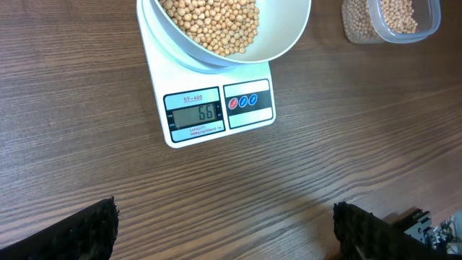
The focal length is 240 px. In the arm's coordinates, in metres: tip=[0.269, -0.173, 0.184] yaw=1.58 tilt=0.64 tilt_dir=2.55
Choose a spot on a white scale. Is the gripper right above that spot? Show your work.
White scale: pixel (215, 100)
Where the gripper would land: (166, 167)
Gap right in the picture ~ 0.053 m
Gap up in the picture ~ 0.081 m
Picture right, in the arm's axes = (cos(yaw), sin(yaw)) = (cos(1.58), sin(1.58)) = (-0.009, 1.000)
Picture up, in the arm's axes = (-sin(yaw), cos(yaw)) = (-1.000, -0.009)
Move = gap right * picture right + gap up * picture up = 0.053 * (-0.009, 1.000) + 0.081 * (-1.000, -0.009) = (-0.081, 0.052) m
Target = tip + move = (0.269, -0.173) + (-0.081, 0.052) = (0.188, -0.121) m
Distance to move = sqrt((-0.081)**2 + 0.052**2) = 0.096 m
Lined up (within 0.02 m)? 0.096 >= 0.02, so no
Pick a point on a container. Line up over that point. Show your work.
Container: pixel (368, 29)
Where the gripper would land: (166, 167)
Gap right in the picture ~ 0.289 m
Gap up in the picture ~ 0.204 m
Picture right, in the arm's axes = (cos(yaw), sin(yaw)) = (cos(1.58), sin(1.58)) = (-0.009, 1.000)
Picture up, in the arm's axes = (-sin(yaw), cos(yaw)) = (-1.000, -0.009)
Move = gap right * picture right + gap up * picture up = 0.289 * (-0.009, 1.000) + 0.204 * (-1.000, -0.009) = (-0.207, 0.287) m
Target = tip + move = (0.269, -0.173) + (-0.207, 0.287) = (0.062, 0.114) m
Distance to move = sqrt((-0.207)**2 + 0.287**2) = 0.354 m
Lined up already (within 0.02 m)? 0.354 >= 0.02, so no
